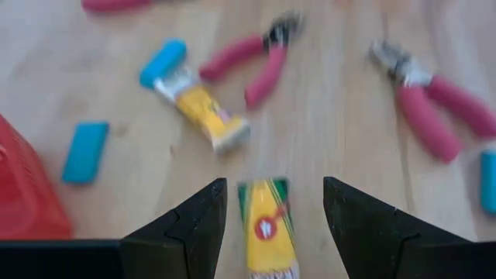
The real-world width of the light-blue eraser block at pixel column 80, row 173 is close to 2 cm.
